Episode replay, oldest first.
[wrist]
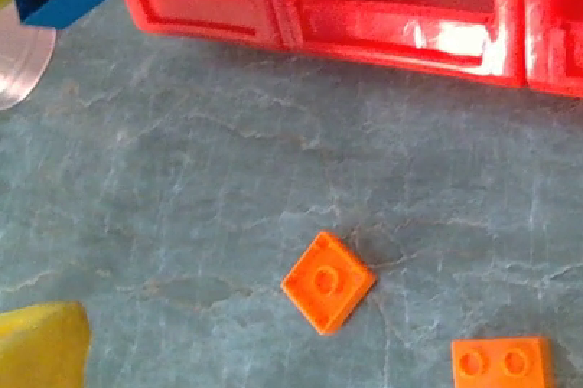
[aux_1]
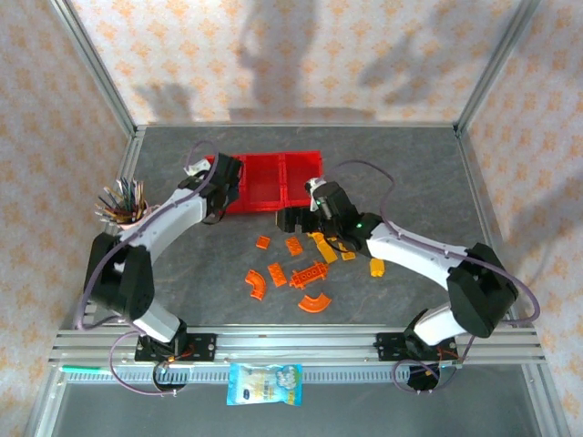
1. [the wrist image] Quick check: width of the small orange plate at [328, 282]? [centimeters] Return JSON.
{"value_cm": 3.4}
